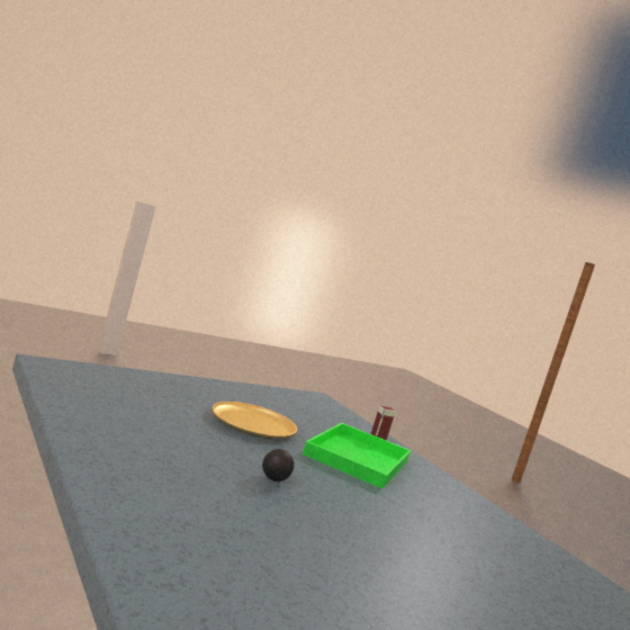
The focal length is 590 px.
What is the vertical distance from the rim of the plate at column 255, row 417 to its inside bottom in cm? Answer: 1 centimetre
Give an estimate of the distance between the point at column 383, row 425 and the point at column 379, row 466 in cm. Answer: 13 centimetres
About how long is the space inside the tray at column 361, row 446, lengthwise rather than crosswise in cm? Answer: 16 centimetres
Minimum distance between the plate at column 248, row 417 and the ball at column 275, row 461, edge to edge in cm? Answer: 11 centimetres
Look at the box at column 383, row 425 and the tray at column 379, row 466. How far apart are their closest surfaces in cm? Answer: 3 centimetres
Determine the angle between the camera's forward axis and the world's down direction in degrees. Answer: 84 deg
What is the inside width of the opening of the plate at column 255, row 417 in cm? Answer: 13 centimetres
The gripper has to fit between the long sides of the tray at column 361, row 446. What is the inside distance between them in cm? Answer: 12 centimetres
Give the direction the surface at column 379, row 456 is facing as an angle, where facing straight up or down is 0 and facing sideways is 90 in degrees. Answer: 1 deg
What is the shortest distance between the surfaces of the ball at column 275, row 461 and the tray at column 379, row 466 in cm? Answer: 11 centimetres
